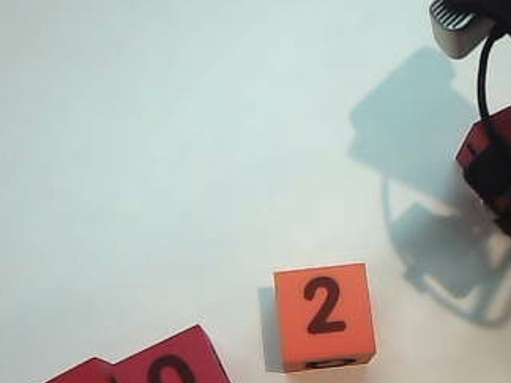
What depth would a depth sensor at the camera report for the orange block @ x=324, y=304?
1) 39 cm
2) 23 cm
3) 13 cm
1
Before I do anything, I need to know how wide the orange block @ x=324, y=304 is.
1) 5 cm
2) 3 cm
3) 2 cm
1
